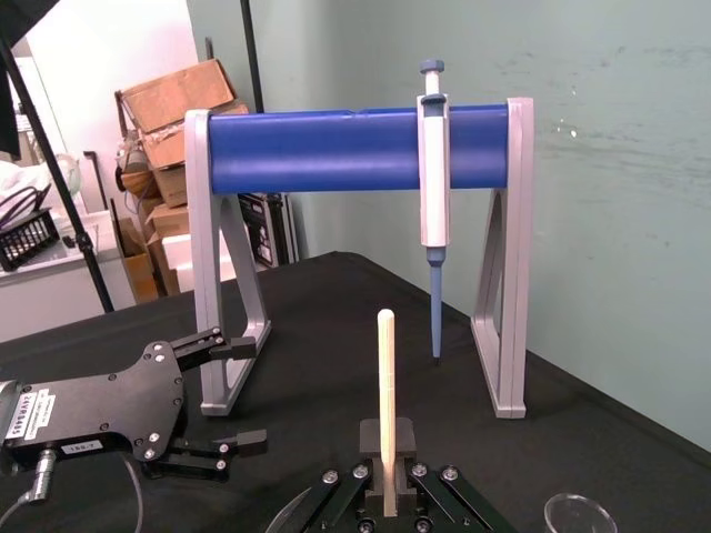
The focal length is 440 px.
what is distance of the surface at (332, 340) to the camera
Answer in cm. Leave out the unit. 54.2
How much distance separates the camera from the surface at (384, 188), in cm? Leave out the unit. 38.1
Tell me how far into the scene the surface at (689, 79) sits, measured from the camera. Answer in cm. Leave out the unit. 52.6
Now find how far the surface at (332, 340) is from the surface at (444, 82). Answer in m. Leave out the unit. 0.596
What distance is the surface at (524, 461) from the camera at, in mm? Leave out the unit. 362
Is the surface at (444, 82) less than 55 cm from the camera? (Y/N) N
